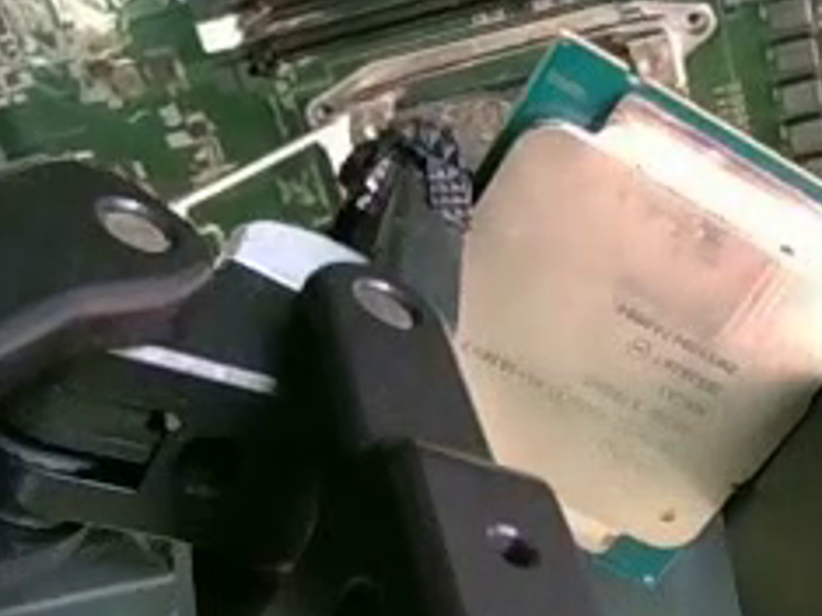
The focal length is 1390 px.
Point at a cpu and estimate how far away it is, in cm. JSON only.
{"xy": [648, 351], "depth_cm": 15.2}
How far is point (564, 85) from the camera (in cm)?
14.4
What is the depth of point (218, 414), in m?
0.11
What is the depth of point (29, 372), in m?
0.09
